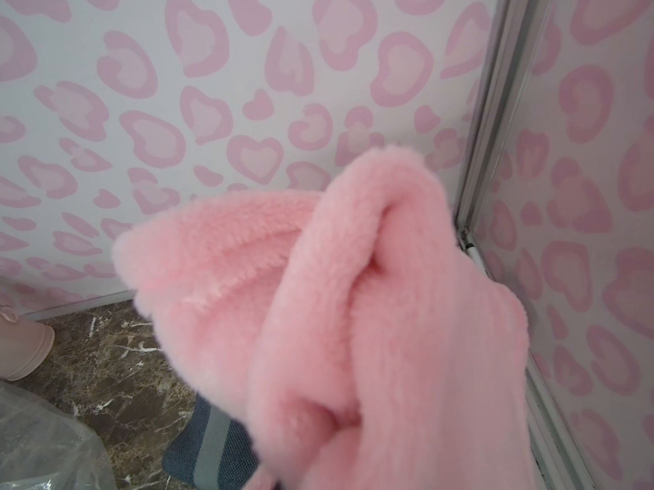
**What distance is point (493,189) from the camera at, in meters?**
~0.402 meters

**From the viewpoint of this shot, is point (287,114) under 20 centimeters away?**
No

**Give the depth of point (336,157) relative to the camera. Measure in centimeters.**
~38.1 centimeters

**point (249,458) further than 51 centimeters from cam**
No

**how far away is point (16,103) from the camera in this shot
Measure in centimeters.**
~29.9 centimeters

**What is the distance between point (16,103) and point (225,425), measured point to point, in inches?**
~15.4 inches

